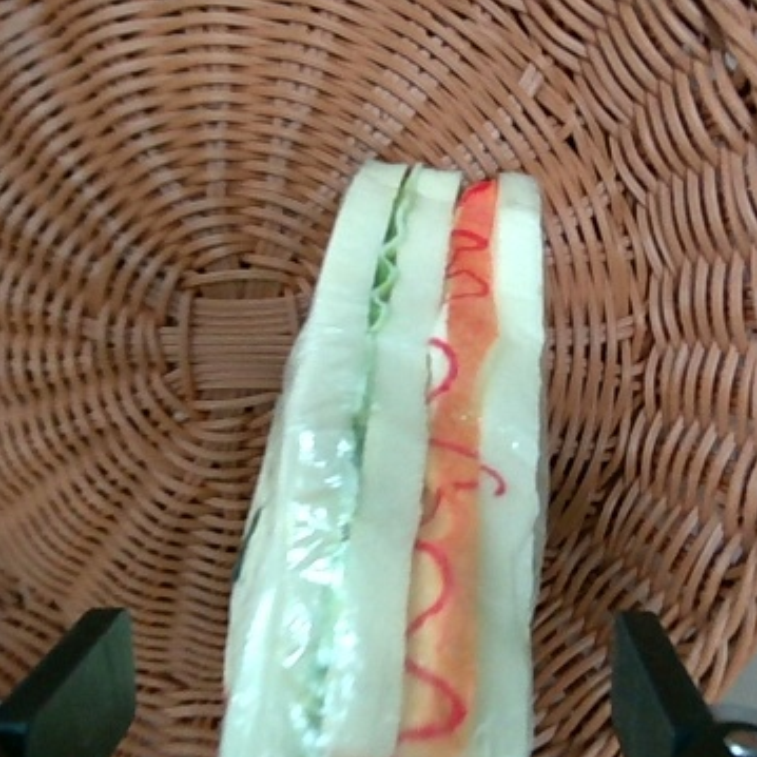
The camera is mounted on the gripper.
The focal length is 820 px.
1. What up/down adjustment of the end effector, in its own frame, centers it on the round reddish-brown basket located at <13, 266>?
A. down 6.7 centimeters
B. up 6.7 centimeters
B
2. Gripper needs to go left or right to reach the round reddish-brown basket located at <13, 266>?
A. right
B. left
B
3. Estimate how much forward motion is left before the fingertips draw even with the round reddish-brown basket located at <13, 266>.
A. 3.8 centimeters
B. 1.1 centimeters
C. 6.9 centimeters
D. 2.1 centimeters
C
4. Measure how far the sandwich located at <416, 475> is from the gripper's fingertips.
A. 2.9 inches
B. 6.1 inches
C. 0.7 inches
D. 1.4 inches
D
